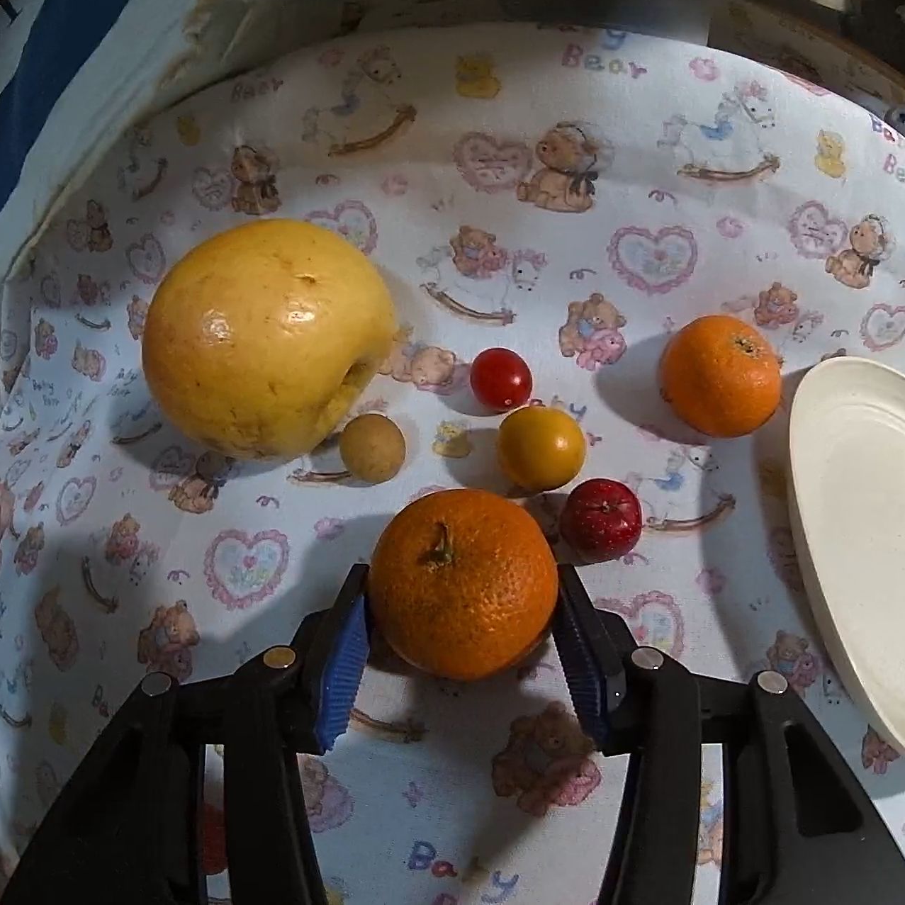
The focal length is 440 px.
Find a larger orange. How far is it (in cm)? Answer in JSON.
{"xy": [464, 570], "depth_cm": 9.3}
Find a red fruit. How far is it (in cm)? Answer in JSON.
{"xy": [602, 519], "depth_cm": 12.1}
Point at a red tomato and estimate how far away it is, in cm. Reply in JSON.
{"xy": [499, 375], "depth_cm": 16.1}
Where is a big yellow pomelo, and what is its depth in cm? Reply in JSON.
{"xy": [271, 324], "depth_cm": 10.7}
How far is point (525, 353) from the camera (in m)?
0.184
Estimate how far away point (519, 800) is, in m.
0.090
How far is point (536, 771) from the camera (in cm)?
9.5
